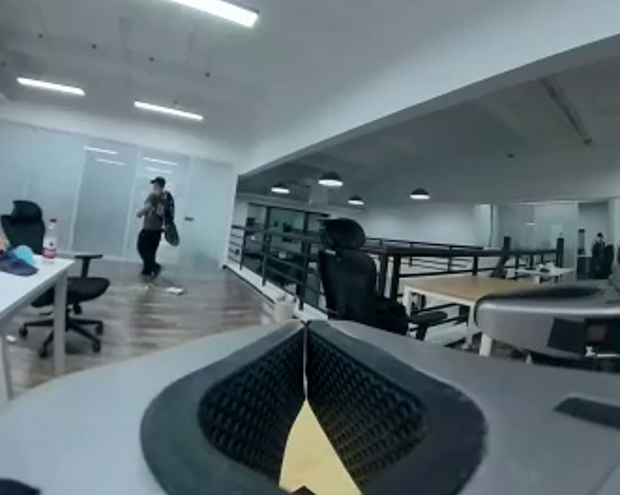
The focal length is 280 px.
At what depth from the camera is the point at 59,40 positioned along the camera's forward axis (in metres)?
3.033

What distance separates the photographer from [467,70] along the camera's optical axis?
1.592 metres

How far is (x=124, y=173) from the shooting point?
16.369ft

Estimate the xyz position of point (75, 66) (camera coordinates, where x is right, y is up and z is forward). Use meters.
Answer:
(-4.659, 3.293, 3.801)

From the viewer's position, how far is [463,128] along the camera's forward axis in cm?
504.5

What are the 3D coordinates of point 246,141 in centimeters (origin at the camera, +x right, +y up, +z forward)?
(-147.5, 239.6, 605.6)

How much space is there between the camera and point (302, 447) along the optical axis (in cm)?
50.6

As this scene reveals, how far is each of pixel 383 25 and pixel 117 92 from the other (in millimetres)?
5559

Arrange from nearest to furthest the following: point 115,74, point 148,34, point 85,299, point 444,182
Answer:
1. point 85,299
2. point 148,34
3. point 115,74
4. point 444,182

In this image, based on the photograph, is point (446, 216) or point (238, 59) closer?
point (238, 59)

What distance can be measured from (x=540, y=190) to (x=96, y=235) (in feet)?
31.302

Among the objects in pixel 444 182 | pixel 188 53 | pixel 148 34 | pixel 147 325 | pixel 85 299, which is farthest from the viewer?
pixel 444 182

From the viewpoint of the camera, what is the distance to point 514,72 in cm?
134.5

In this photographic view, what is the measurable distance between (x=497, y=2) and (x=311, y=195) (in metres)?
5.195

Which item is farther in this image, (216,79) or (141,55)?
(216,79)

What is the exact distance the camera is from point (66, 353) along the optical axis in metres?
1.689

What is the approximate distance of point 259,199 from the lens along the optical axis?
6.134 meters

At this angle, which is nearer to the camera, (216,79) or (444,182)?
(216,79)

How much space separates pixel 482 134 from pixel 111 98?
314.64 inches

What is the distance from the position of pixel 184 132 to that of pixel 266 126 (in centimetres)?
212.4

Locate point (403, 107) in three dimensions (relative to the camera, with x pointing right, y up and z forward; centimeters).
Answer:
(80.8, 115.3, 212.4)

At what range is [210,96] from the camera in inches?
206.31

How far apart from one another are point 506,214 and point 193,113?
8.063 metres
